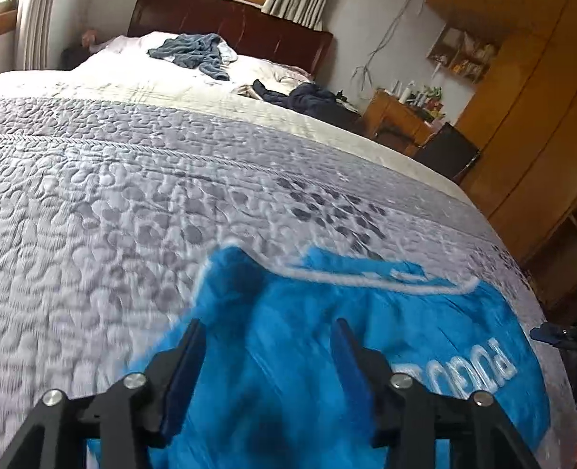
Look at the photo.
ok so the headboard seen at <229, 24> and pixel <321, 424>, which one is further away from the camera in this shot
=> I think the headboard seen at <229, 24>.
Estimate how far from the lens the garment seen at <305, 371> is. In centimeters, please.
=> Approximately 16cm.
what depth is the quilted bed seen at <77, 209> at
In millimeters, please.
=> The depth is 234mm.
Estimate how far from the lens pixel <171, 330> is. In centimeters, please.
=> Depth: 19cm.
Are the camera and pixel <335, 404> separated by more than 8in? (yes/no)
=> no
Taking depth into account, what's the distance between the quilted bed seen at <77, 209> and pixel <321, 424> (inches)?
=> Roughly 11in in a straight line.
